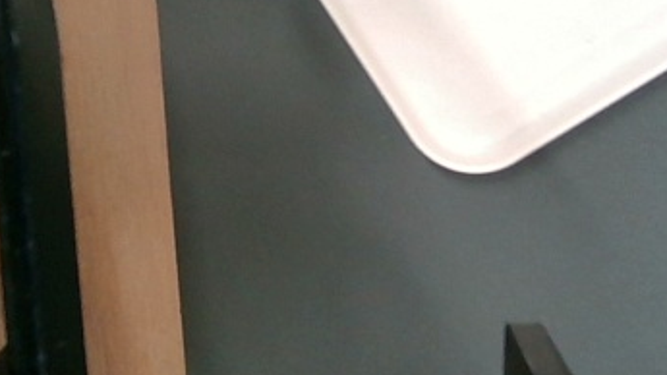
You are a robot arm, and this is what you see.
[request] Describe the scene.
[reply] A white, tray-like object with a rounded corner sits at the upper right on a plain dark grey surface. A light brown strip runs down the left side, with a black area beyond it. A small dark piece pokes in at the bottom edge, towards the right.
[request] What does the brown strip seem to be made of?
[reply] It seems to be made of wood.
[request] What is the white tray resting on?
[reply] It is resting on a dark grey surface.
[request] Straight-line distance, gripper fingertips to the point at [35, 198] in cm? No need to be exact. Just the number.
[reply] 6
